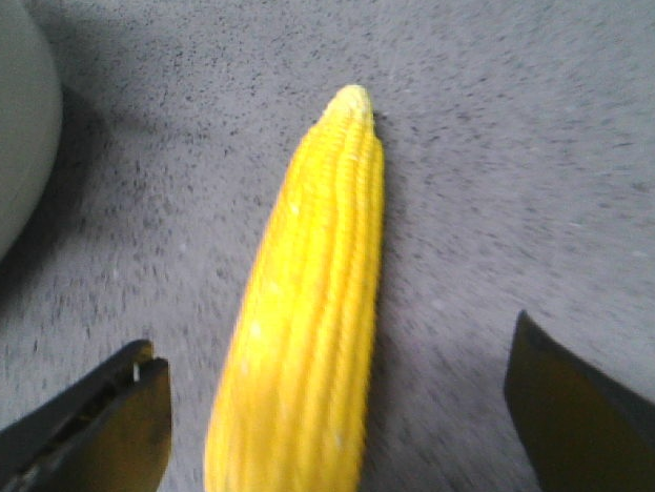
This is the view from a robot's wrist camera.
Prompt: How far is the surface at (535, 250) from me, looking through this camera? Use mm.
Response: 232 mm

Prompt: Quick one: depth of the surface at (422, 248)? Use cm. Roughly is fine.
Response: 24 cm

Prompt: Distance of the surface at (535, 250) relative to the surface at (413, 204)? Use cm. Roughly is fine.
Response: 6 cm

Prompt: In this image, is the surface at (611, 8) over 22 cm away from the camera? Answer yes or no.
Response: Yes

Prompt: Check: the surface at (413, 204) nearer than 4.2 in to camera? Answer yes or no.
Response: No

